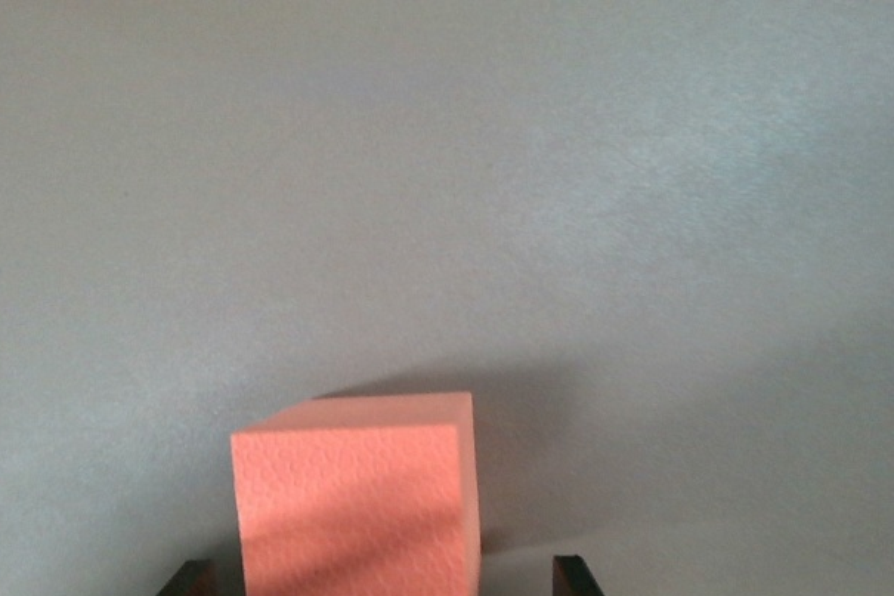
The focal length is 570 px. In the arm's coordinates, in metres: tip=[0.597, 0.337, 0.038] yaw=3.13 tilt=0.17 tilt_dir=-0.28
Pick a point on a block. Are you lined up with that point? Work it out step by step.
Block: pixel (356, 487)
Going straight down, the gripper lands at: (387, 565)
Gap right in the image ≈ -0.002 m
Gap up in the image ≈ 0.029 m
Image right, in the arm's axes = (cos(yaw), sin(yaw)) = (cos(3.13), sin(3.13)) = (-1.000, 0.012)
Image up, in the arm's axes = (-sin(yaw), cos(yaw)) = (-0.012, -1.000)
Move = gap right × image right + gap up × image up = -0.002 × (-1.000, 0.012) + 0.029 × (-0.012, -1.000) = (0.002, -0.029) m
Target = tip + move = (0.597, 0.337) + (0.002, -0.029) = (0.599, 0.308) m
Length of the move = √(0.002² + (-0.029)²) = 0.029 m
Lined up (within 0.02 m)? 0.029 ≥ 0.02, so no
